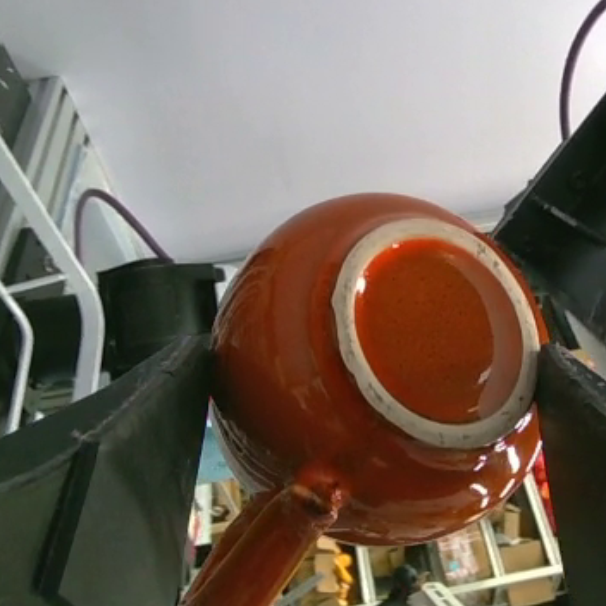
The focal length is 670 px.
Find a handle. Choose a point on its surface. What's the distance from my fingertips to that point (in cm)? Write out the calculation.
Where the fingertips would meet: at (377, 355), depth ~ 14.9 cm
Handle: at (252, 563), depth ~ 11.7 cm
Forward = object depth - fingertip depth = 11.7 - 14.9 = -3.2 cm
Right of the fingertips ~ -2.2 cm
Down from the fingertips ~ 3.2 cm
Straight-line distance = sqrt(forward**2 + right**2 + down**2) = sqrt((-3.2)**2 + (-2.2)**2 + 3.2**2) = 5.0 cm
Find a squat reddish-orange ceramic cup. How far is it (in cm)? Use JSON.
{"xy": [381, 334], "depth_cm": 13.7}
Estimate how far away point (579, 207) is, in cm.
24.4
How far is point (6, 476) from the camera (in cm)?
7.1
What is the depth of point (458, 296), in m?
0.15
